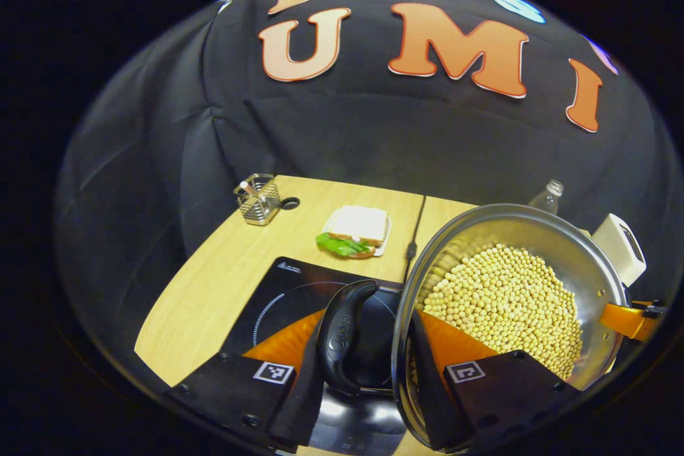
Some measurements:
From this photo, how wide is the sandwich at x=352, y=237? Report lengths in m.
0.118 m

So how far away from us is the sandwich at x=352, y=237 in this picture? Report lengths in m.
0.388 m

